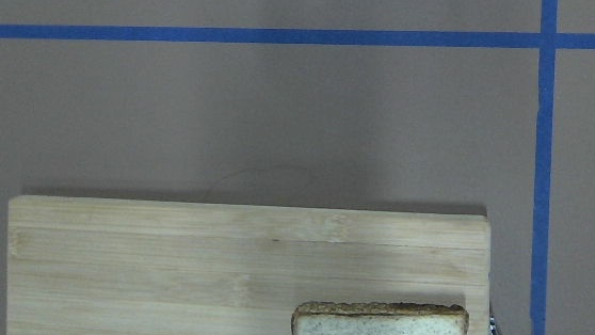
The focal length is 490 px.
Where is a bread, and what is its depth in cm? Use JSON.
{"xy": [327, 330], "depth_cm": 30.7}
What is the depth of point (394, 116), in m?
0.333
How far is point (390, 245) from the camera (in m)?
0.317
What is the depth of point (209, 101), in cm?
34.6
